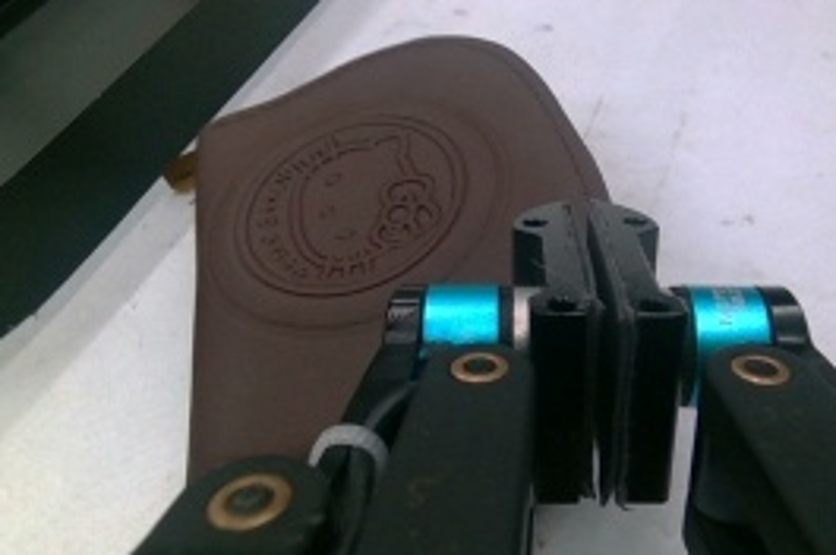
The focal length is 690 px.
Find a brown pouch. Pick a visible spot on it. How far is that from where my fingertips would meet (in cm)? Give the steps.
Where the fingertips would meet: at (576, 301), depth ~ 11.4 cm
Brown pouch: at (370, 178), depth ~ 13.8 cm
Forward = object depth - fingertip depth = 13.8 - 11.4 = 2.4 cm
Right of the fingertips ~ -3.9 cm
Down from the fingertips ~ -2.3 cm
Total distance = sqrt(forward**2 + right**2 + down**2) = sqrt(2.4**2 + (-3.9)**2 + (-2.3)**2) = 5.1 cm
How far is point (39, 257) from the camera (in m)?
0.173
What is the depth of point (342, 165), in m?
0.144
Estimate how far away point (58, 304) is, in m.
0.176
